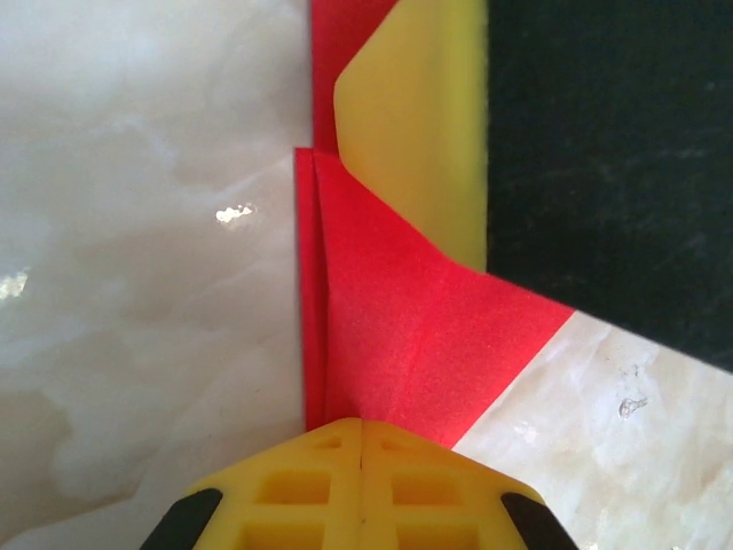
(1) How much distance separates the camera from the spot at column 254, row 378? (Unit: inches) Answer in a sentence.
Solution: From the viewpoint of this photo, the spot at column 254, row 378 is 3.3 in away.
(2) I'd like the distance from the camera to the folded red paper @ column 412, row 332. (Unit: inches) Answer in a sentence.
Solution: The camera is separated from the folded red paper @ column 412, row 332 by 3.8 in.
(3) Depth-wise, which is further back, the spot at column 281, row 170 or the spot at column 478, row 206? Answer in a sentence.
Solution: For the spot at column 281, row 170 versus the spot at column 478, row 206, the deeper object is the spot at column 281, row 170.
